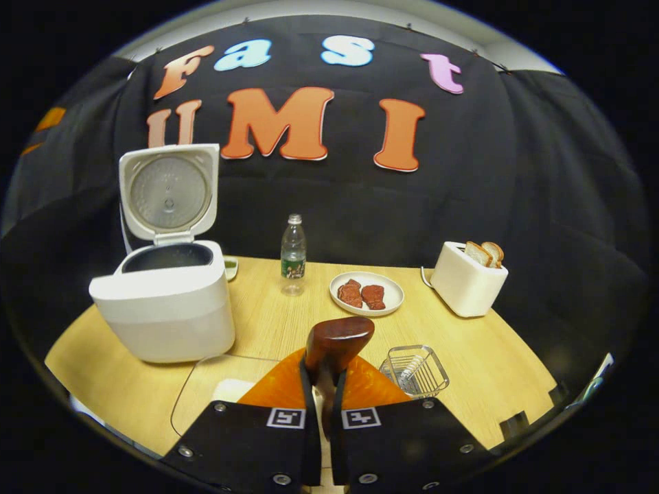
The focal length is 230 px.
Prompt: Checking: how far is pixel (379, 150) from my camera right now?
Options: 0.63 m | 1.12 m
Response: 0.63 m

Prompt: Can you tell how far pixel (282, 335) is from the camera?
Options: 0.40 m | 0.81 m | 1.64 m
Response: 0.40 m

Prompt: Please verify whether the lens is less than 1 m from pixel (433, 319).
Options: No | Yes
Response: Yes

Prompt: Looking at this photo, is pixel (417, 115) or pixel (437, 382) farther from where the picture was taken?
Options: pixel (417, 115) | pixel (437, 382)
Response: pixel (417, 115)

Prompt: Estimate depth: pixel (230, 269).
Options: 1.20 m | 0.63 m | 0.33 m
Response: 0.63 m

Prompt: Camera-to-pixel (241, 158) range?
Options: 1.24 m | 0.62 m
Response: 0.62 m

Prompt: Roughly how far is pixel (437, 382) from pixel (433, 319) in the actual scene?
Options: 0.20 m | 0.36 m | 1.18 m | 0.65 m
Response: 0.20 m

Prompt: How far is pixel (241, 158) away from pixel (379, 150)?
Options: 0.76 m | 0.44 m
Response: 0.44 m

